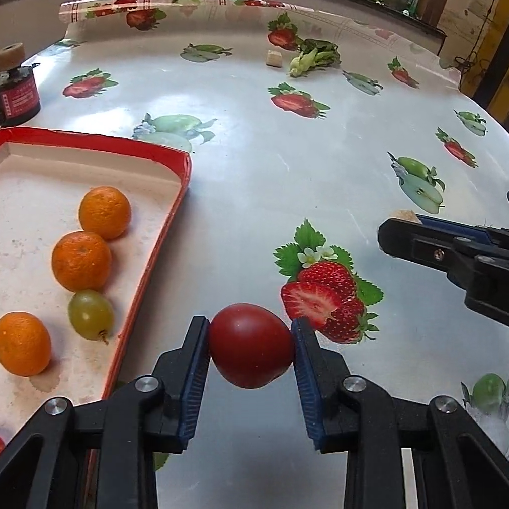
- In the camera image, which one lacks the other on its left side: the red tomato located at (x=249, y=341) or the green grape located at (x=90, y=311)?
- The green grape.
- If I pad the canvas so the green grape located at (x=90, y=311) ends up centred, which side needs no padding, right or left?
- Right.
